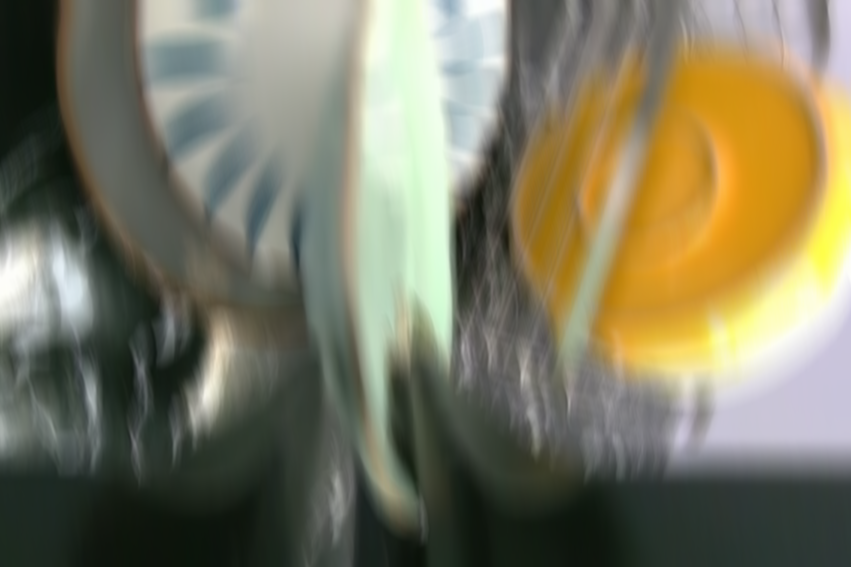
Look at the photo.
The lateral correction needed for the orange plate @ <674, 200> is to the right.
